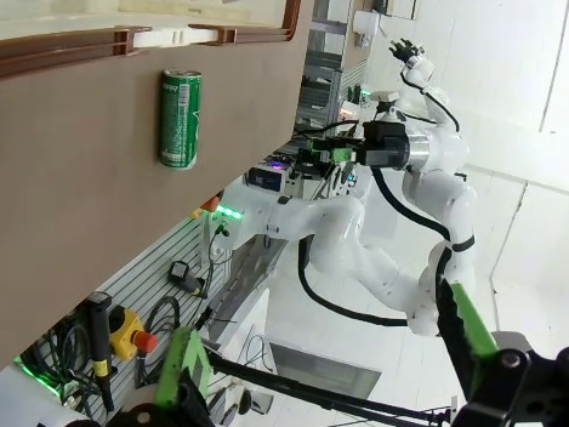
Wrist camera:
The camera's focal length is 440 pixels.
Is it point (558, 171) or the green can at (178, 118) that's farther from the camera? Point (558, 171)
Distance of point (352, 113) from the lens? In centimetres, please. Roughly 302.5 cm
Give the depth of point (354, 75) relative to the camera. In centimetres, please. Roughly 310.7 cm
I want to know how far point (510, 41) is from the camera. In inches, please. Roughly 145.8 in
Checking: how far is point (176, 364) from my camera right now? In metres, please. Roughly 0.117 m
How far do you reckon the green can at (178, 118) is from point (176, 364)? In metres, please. Roughly 0.494 m
